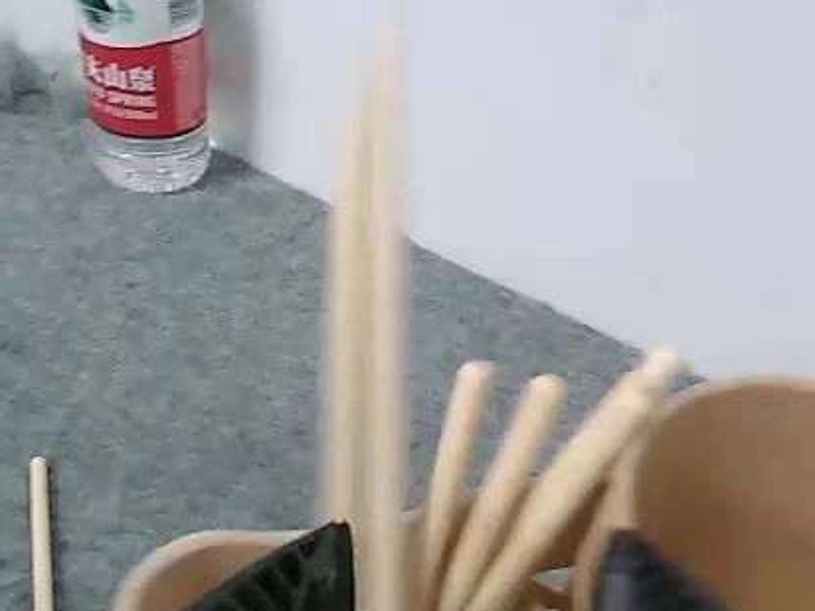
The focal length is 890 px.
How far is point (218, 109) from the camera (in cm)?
54.6
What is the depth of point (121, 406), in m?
0.394
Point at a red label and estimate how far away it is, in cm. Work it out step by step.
Location: (147, 89)
Edge pixels: (85, 86), (203, 82)
Span in pixels = sqrt((203 - 85)^2 + (86 - 82)^2) = 118 px
Actual span: about 6.2 cm
Distance = focal length * actual span / span in pixels = 890 * 6.2 / 118 = 46.8 cm
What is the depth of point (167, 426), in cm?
38.7
